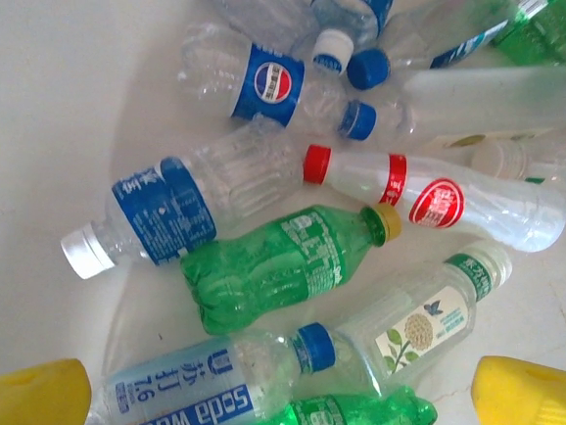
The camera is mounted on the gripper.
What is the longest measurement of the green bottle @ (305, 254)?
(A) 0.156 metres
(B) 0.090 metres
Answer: (A)
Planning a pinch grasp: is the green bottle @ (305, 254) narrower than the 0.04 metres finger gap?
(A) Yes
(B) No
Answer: (B)
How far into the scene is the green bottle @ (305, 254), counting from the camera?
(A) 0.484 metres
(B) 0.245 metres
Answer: (B)
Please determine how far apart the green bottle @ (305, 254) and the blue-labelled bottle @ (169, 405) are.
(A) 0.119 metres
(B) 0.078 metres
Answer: (A)
